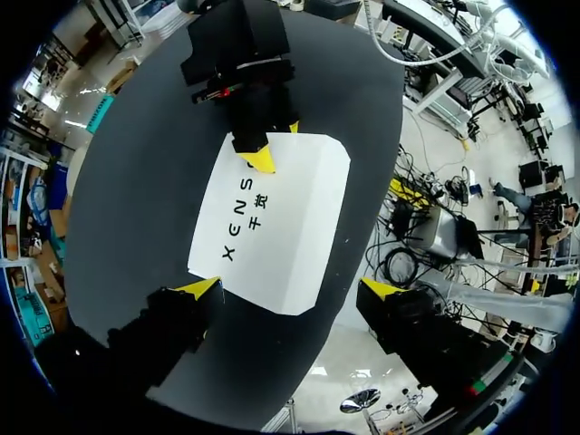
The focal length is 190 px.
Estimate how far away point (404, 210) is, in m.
0.967
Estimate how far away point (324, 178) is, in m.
0.191
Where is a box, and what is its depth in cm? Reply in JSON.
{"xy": [273, 218], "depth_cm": 19.4}
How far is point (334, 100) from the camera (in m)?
0.294
